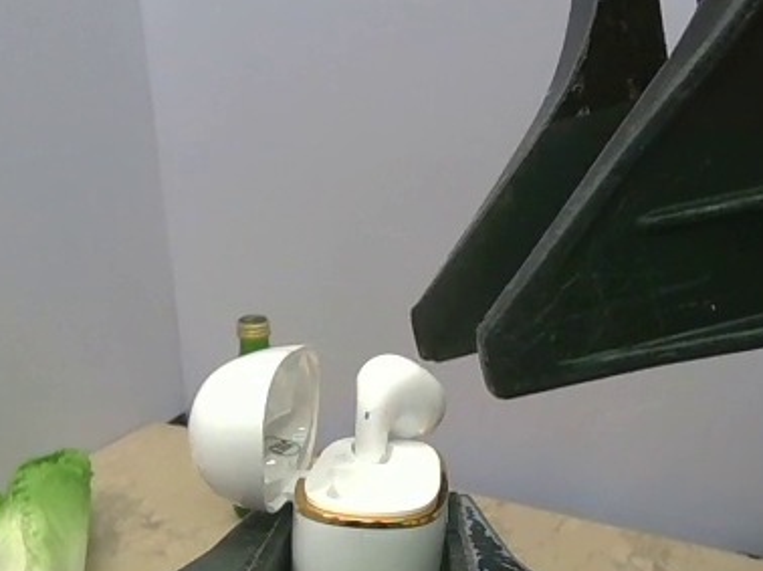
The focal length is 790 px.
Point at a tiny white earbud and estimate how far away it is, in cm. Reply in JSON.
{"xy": [400, 398], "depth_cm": 14.3}
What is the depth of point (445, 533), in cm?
11.6
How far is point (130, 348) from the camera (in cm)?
87.5
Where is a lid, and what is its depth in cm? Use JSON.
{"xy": [253, 418], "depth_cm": 11.6}
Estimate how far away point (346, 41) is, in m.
0.726
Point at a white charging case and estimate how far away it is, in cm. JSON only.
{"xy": [370, 523], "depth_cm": 10.5}
